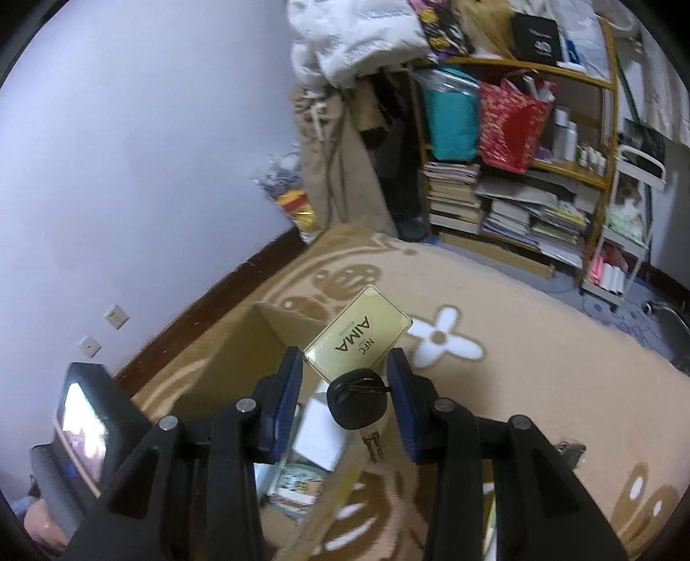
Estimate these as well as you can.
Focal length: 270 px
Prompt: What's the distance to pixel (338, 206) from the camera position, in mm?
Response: Approximately 1054 millimetres

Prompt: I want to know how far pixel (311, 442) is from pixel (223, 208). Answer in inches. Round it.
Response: Approximately 41 inches

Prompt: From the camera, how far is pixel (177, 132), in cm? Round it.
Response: Approximately 74 centimetres

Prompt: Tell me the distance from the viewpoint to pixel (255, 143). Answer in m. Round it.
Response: Approximately 0.97 metres

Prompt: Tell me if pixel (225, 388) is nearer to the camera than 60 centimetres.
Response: Yes

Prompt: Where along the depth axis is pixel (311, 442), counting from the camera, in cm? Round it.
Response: Approximately 21 centimetres

